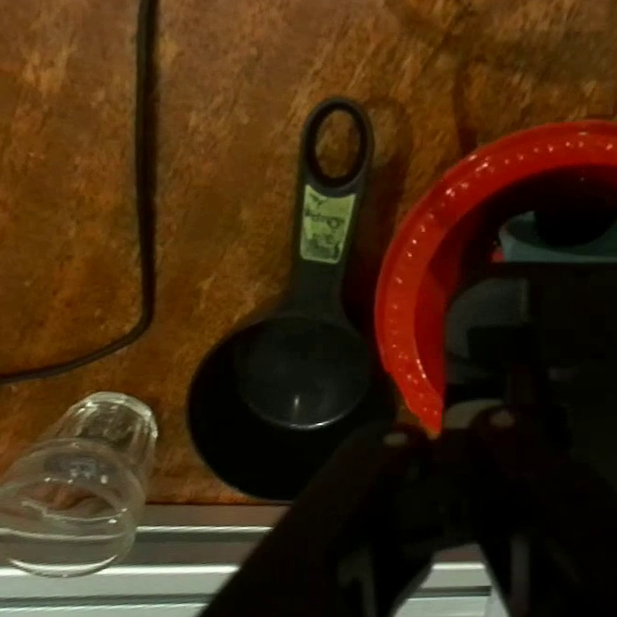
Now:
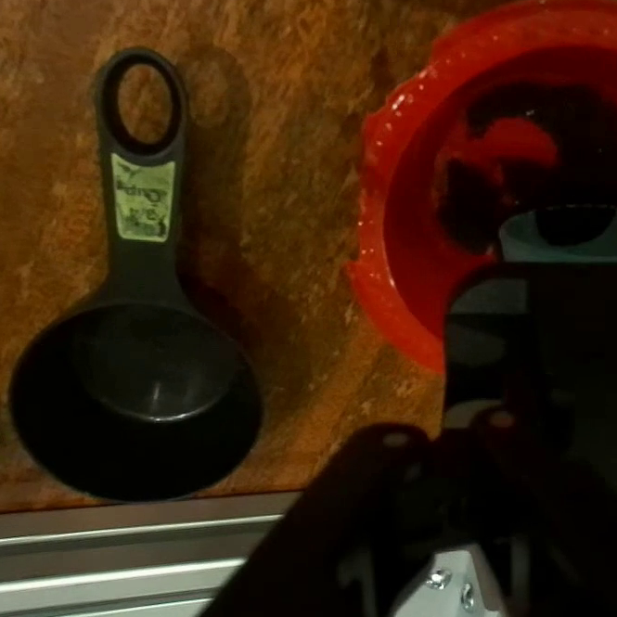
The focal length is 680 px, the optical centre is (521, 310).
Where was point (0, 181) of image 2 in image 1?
[199, 206]
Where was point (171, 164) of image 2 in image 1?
[352, 196]
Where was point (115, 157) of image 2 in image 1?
[308, 188]
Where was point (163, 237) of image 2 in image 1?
[336, 259]
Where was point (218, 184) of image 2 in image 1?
[376, 216]
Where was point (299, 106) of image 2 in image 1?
[453, 150]
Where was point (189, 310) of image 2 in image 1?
[348, 326]
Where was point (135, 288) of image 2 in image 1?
[307, 303]
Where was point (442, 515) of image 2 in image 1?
on the gripper
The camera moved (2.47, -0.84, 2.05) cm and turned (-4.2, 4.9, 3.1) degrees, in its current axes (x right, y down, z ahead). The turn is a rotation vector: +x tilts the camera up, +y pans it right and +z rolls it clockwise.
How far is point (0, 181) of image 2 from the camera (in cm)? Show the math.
Match in image 1: (199, 206)
Lens distortion: small
Corrected for the turn = (199, 206) rotated by (4.2, -4.9, -3.1) degrees = (113, 169)
Parallax in x = 113 - 0 = 113 px
Pixels from centre = 113 - 521 = -408 px
Depth = (focal length * move right - pixels from centre * move ahead) / parallax = (680 * 2.47 - (-408) * 2.05) / 113 = (1679.6 - (-836.4)) / 113 = 2516 / 113 = 22.3 cm
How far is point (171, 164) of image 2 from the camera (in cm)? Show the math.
Match in image 1: (352, 196)
Lens distortion: small
Corrected for the turn = (352, 196) rotated by (4.2, -4.9, -3.1) degrees = (278, 152)
Parallax in x = 278 - 171 = 107 px
Pixels from centre = 278 - 521 = -243 px
Depth = (focal length * move right - pixels from centre * move ahead) / parallax = (680 * 2.47 - (-243) * 2.05) / 107 = (1679.6 - (-498.15)) / 107 = 2177.75 / 107 = 20.4 cm
